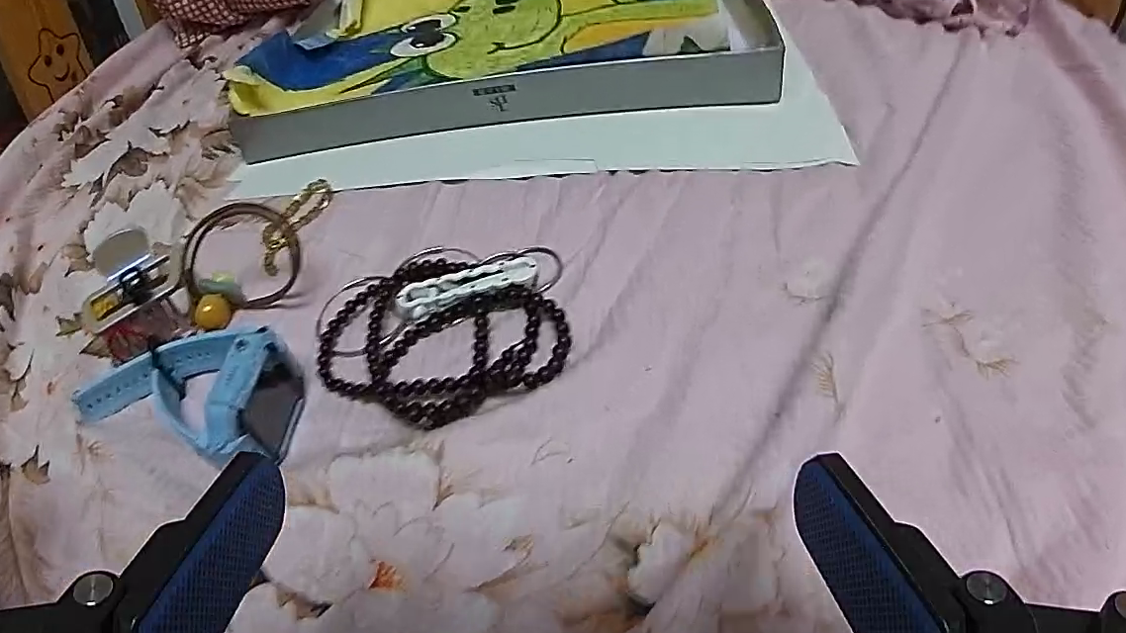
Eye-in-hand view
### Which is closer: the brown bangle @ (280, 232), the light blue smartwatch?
The light blue smartwatch.

